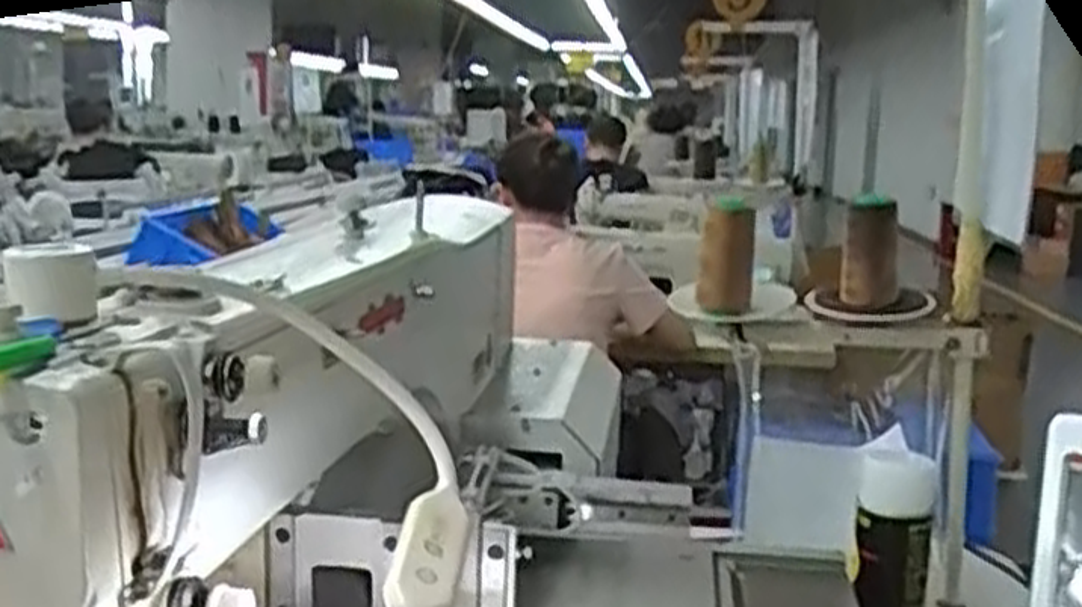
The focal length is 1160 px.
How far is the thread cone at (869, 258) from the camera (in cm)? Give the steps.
Endpoints: (869, 192), (869, 310)
Actual size ≈ 11.2 cm
Apparent size = 310 − 192 = 118 px
Distance from the camera = focal length × actual size ÷ apparent size = 1160 × 11.2 ÷ 118 = 110.1 cm
